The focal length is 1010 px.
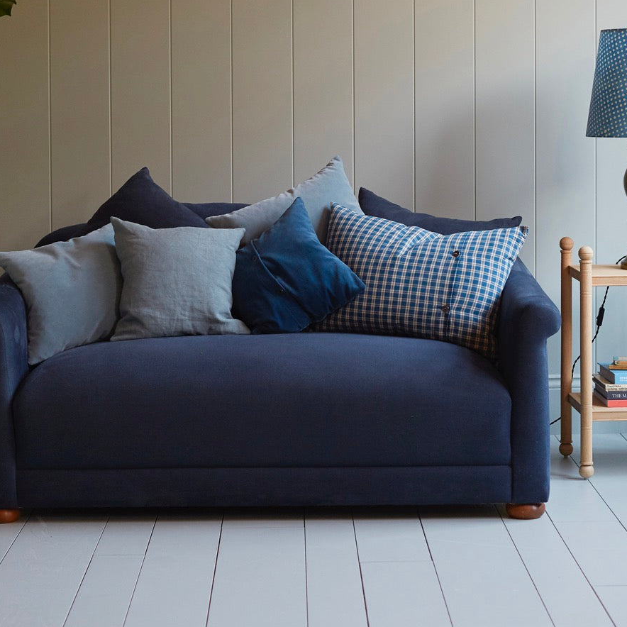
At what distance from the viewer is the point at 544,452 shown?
292cm

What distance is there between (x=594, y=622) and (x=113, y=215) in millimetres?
2079

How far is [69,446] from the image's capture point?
2.90 m

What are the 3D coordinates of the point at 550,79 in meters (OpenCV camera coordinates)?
(0.89, -0.88, 3.76)

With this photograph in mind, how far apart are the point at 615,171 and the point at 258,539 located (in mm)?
2004

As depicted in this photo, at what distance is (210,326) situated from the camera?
3.23 metres

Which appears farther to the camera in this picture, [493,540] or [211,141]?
[211,141]

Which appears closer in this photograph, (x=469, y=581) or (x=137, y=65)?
(x=469, y=581)

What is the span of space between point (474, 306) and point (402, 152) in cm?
91

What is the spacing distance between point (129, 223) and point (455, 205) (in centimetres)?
126

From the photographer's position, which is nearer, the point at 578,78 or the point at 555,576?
the point at 555,576

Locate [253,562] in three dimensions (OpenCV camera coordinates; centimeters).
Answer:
(-15, 64, 264)

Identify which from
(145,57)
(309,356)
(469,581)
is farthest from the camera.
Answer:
(145,57)

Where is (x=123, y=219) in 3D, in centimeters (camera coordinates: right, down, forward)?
(-66, -33, 348)

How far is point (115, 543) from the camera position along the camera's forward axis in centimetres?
279

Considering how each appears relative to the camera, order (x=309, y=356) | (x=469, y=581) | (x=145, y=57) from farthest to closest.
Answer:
(x=145, y=57), (x=309, y=356), (x=469, y=581)

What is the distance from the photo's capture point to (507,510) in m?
2.99

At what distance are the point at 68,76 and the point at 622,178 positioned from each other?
6.97 feet

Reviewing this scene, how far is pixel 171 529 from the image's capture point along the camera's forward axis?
2.89 meters

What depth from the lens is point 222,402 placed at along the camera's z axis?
2.88m

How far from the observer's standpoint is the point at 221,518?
2.99m

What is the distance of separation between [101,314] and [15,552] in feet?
2.65

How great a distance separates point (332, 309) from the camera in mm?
3269
